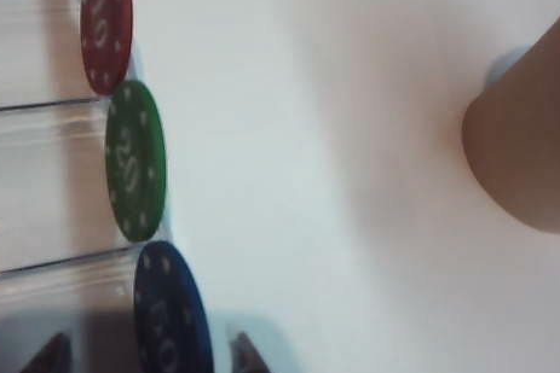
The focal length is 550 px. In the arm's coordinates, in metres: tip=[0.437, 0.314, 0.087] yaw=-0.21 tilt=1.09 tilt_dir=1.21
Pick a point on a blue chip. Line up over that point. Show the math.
Blue chip: at (171, 326)
Where the gripper would land: (124, 353)
Error right in the picture ≈ 0.006 m
Error up in the picture ≈ 0.002 m
Picture right, in the arm's axes = (cos(yaw), sin(yaw)) = (cos(-0.21), sin(-0.21)) = (0.978, -0.208)
Picture up, in the arm's axes = (-sin(yaw), cos(yaw)) = (0.208, 0.978)
Move = error right · picture right + error up · picture up = 0.006 · (0.978, -0.208) + 0.002 · (0.208, 0.978) = (0.006, 0.001) m
Target = tip + move = (0.437, 0.314) + (0.006, 0.001) = (0.443, 0.315) m
Distance to move = √(0.006² + 0.001²) = 0.006 m
Lined up before the move (within 0.02 m)? 0.006 < 0.02, so yes
